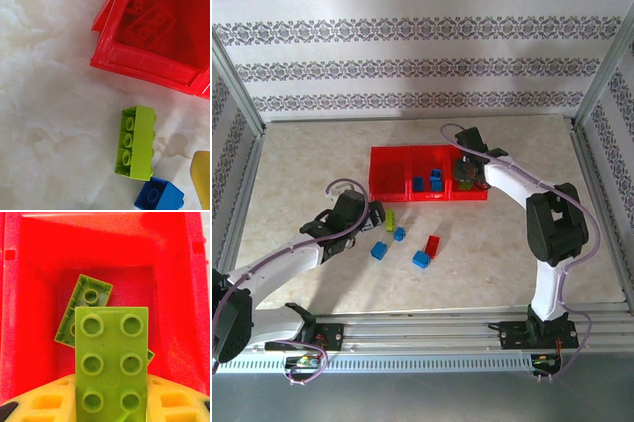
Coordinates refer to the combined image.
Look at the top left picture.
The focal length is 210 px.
### What translation, sideways and vertical only, points the jaws at the blue lego near [158, 195]? I need it in centimetres.
That's 6.2 centimeters to the right and 9.5 centimeters down.

### Does the ray from the fingers go within 3 centimeters of the yellow-green lego near [135, 141]? Return a boolean.
False

### What's the forward offset of the yellow-green lego near [135, 141] from the fingertips along the tool axis? I need it in centimetres.
Close to 7.2 centimeters.

### Forward gap along the gripper's axis between gripper tips and the blue lego near [158, 195]? I need it in centimetres.
Estimated 5.1 centimeters.

